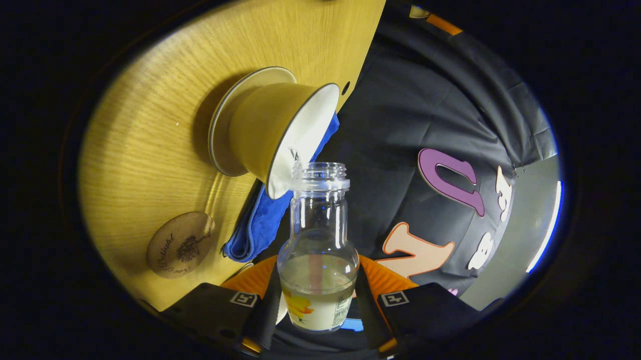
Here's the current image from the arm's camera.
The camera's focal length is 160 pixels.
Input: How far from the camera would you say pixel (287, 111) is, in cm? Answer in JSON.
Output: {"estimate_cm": 6.6}
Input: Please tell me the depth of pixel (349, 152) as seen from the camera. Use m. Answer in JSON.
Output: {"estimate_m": 0.512}
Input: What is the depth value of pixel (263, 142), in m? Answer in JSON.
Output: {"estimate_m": 0.073}
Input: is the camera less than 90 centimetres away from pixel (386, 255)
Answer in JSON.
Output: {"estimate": true}
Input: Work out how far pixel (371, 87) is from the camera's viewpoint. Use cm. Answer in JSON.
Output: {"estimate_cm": 47.1}
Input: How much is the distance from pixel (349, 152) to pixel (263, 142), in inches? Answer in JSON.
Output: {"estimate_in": 18.3}
